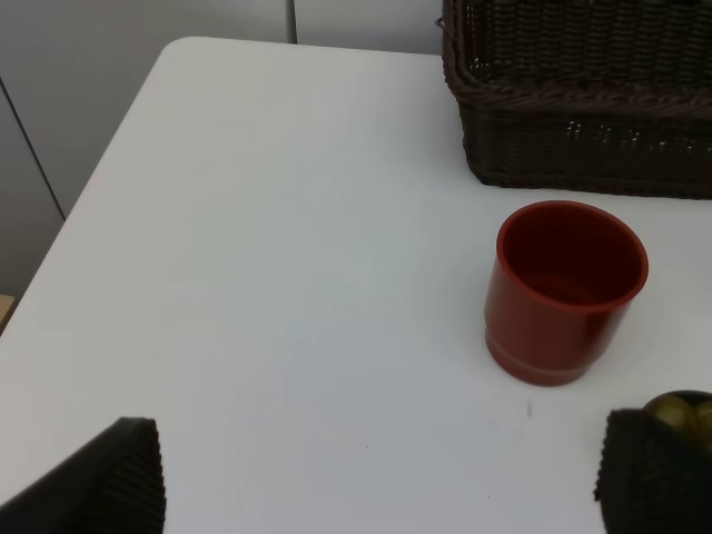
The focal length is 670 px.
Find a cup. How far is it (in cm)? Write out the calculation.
Position in the image: (570, 272)
Edges: (505, 369), (600, 209)
Apparent size = √((600 - 505)² + (369 - 209)²) = 186 px
True size ≈ 10.9 cm
Depth = focal length × true size / apparent size = 670 × 10.9 / 186 = 39.3 cm
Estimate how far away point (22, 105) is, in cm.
74.6
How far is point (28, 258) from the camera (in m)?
0.97
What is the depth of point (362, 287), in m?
0.46
